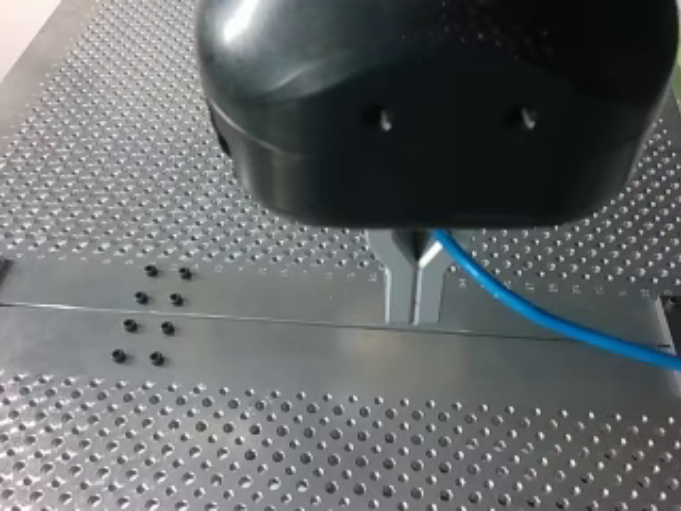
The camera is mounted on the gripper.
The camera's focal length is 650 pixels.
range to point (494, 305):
55.3 centimetres
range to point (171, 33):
85.9 centimetres
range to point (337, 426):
47.9 centimetres
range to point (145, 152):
69.7 centimetres
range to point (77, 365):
51.8 centimetres
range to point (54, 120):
73.4 centimetres
